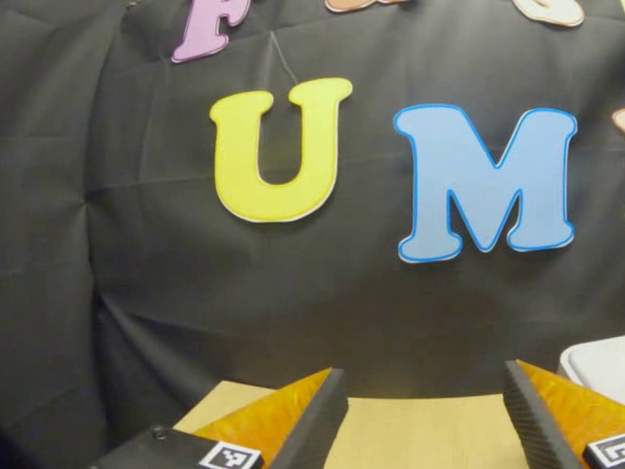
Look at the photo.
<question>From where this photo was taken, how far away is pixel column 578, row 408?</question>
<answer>It's 2.9 inches away.</answer>
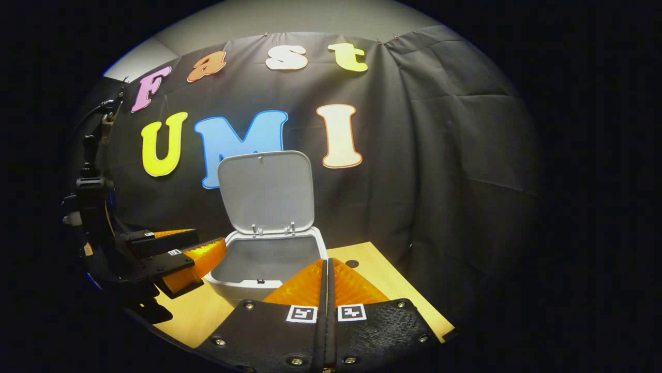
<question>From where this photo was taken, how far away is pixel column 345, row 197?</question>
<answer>It's 27.6 inches away.</answer>
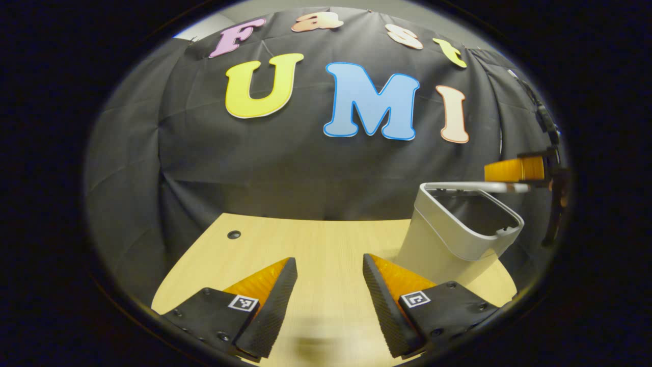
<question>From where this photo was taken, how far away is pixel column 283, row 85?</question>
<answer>It's 23.2 inches away.</answer>
